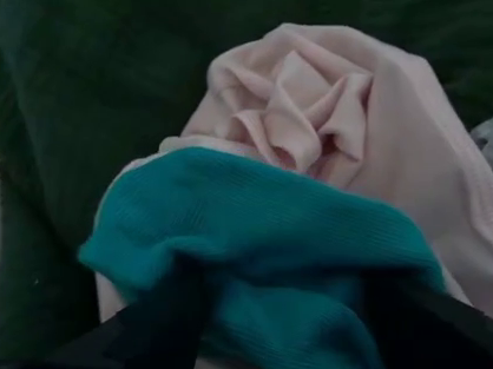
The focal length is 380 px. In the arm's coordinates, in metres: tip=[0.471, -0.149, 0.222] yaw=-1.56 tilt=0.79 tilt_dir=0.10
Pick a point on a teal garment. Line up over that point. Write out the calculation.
Teal garment: at (256, 252)
Where the gripper would land: (282, 278)
Gap right in the image ~ -0.007 m
Gap up in the image ~ 0.002 m
Image right, in the arm's axes = (cos(yaw), sin(yaw)) = (cos(-1.56), sin(-1.56)) = (0.011, -1.000)
Image up, in the arm's axes = (-sin(yaw), cos(yaw)) = (1.000, 0.011)
Move = gap right * image right + gap up * image up = -0.007 * (0.011, -1.000) + 0.002 * (1.000, 0.011) = (0.002, 0.007) m
Goal = tip + move = (0.471, -0.149) + (0.002, 0.007) = (0.473, -0.142) m
Length of the move = sqrt(0.002**2 + 0.007**2) = 0.007 m
Lined up before the move (within 0.02 m)? 0.007 < 0.02, so yes
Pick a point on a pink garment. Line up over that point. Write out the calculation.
Pink garment: at (339, 107)
Where the gripper would land: (282, 278)
Gap right in the image ~ 0.020 m
Gap up in the image ~ 0.053 m
Image right, in the arm's axes = (cos(yaw), sin(yaw)) = (cos(-1.56), sin(-1.56)) = (0.011, -1.000)
Image up, in the arm's axes = (-sin(yaw), cos(yaw)) = (1.000, 0.011)
Move = gap right * image right + gap up * image up = 0.020 * (0.011, -1.000) + 0.053 * (1.000, 0.011) = (0.053, -0.019) m
Goal = tip + move = (0.471, -0.149) + (0.053, -0.019) = (0.524, -0.168) m
Length of the move = sqrt(0.053**2 + (-0.019)**2) = 0.056 m
Lined up before the move (within 0.02 m)? 0.056 >= 0.02, so no
